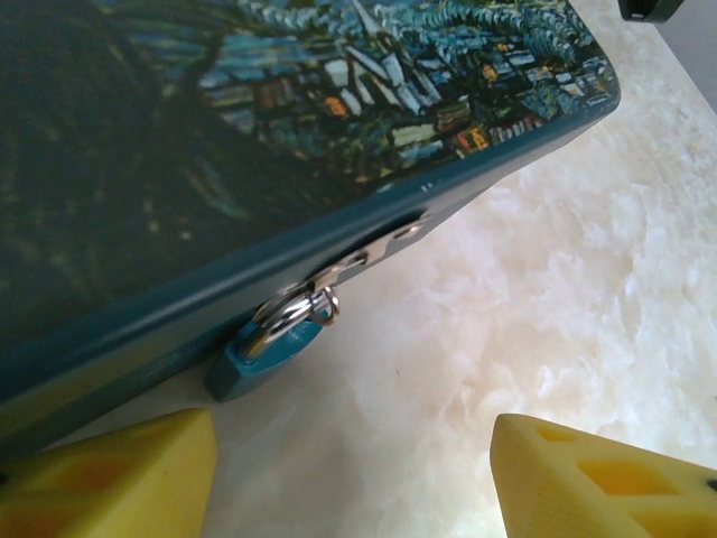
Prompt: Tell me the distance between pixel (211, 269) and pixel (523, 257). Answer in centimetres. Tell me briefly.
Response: The straight-line distance between pixel (211, 269) and pixel (523, 257) is 16.0 cm.

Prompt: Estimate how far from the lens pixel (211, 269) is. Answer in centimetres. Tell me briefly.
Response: From the lens, pixel (211, 269) is about 4.8 cm away.

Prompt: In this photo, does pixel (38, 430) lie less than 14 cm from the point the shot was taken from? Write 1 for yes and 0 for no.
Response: 1

